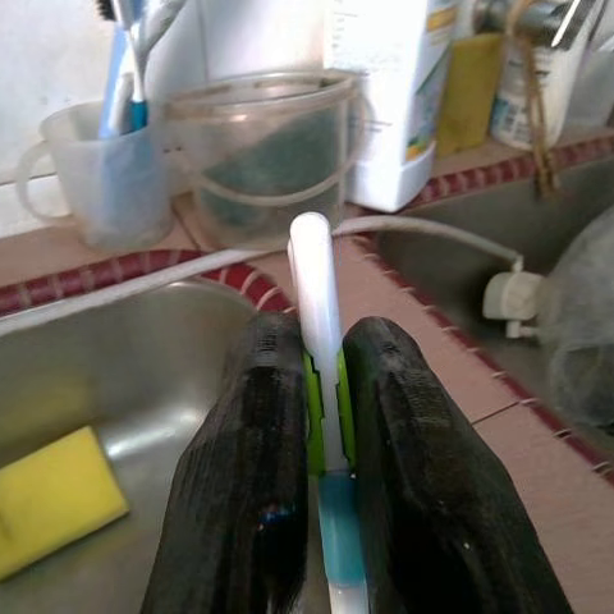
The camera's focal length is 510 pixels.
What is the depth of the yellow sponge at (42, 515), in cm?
35.9
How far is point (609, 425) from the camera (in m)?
0.423
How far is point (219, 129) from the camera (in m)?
0.281
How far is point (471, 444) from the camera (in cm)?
6.5
